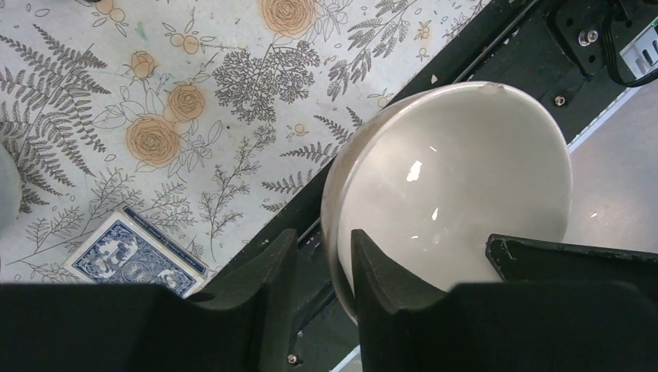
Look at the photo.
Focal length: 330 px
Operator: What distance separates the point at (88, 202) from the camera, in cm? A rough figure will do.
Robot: About 27 cm.
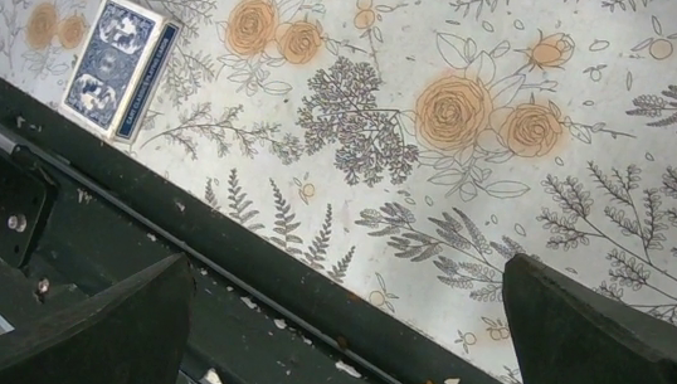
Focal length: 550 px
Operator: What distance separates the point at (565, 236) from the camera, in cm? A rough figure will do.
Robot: About 25 cm.
